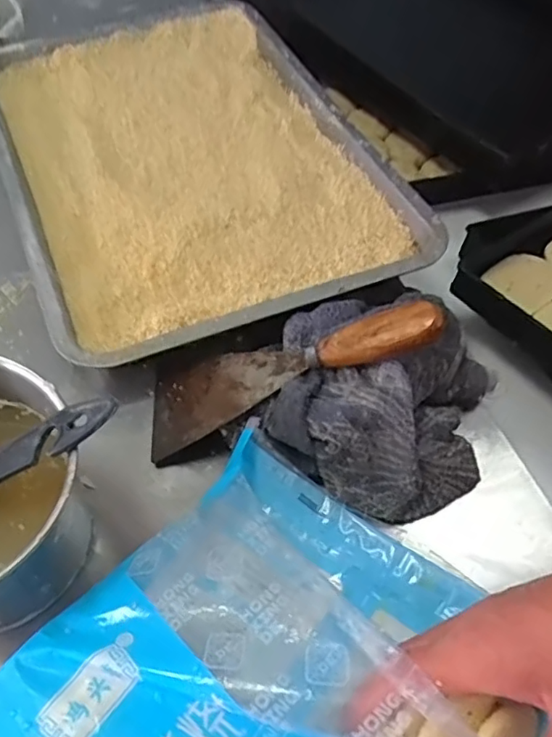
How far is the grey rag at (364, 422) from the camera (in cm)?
40.9
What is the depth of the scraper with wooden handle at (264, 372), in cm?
40.8
